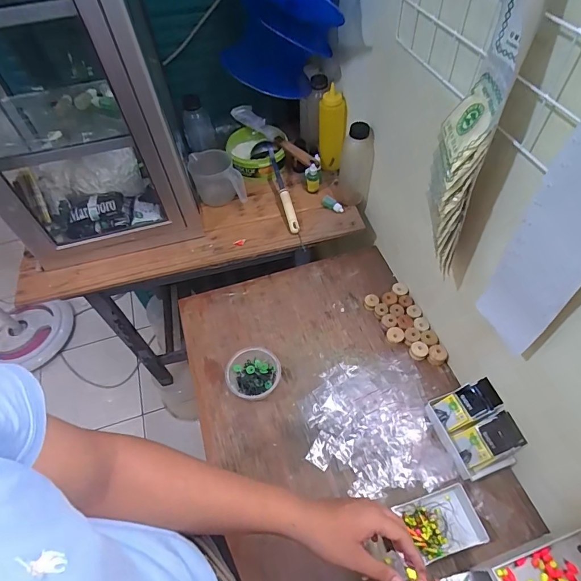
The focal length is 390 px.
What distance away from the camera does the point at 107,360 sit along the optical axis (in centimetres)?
161.5

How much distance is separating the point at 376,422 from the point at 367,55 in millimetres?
711

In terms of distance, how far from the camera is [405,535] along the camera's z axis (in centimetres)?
46.7

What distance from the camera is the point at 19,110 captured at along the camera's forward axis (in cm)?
80.1

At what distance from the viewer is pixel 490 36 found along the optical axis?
447 mm

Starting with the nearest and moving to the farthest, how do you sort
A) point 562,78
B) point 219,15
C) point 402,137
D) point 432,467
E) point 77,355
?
point 562,78, point 432,467, point 402,137, point 219,15, point 77,355

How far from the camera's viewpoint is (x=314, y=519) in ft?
1.480

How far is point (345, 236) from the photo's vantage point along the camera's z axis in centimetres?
92.5

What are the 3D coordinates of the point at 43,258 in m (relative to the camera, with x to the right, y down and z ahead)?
(-0.531, -0.068, 0.832)

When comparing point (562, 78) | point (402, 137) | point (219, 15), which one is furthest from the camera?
point (219, 15)

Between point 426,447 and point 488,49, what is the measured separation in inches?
23.60

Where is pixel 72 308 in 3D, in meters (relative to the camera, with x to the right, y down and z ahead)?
(-0.963, 0.082, 1.709)

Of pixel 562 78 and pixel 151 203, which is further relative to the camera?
pixel 151 203

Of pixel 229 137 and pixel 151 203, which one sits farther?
pixel 229 137

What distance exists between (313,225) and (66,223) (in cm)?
53.5

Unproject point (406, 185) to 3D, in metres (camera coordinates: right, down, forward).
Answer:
(0.255, -0.231, 0.848)

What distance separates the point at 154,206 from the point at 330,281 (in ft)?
1.419

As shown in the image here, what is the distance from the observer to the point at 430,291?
2.697ft

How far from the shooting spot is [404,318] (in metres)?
0.817

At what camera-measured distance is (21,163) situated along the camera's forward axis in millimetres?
695

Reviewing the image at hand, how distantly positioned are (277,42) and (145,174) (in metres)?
0.456

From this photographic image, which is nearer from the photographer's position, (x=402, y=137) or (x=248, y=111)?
(x=402, y=137)

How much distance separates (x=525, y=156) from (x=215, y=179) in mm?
646
